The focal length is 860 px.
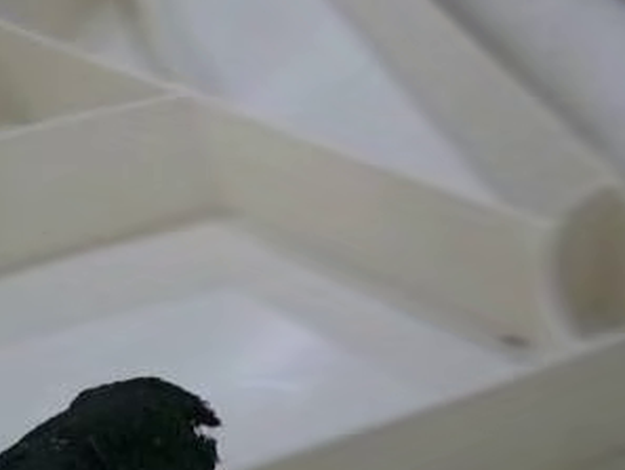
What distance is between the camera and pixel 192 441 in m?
0.094

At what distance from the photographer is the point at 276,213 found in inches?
8.52

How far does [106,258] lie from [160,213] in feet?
0.058

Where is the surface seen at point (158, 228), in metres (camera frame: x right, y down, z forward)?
(-0.039, -0.001, 0.223)

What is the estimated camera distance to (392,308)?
194 millimetres

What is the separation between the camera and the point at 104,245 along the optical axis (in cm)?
22.3

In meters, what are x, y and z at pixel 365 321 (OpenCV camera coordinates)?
(0.012, 0.020, 0.193)

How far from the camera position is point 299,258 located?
0.211 m

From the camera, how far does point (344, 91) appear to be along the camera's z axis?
257 mm

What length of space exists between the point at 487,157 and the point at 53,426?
16.3cm

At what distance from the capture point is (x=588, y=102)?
216 millimetres

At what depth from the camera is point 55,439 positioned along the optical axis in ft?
0.252

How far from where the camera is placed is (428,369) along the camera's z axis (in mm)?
180

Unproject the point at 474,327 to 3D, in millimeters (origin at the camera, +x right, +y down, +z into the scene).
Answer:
(35, 20, 186)
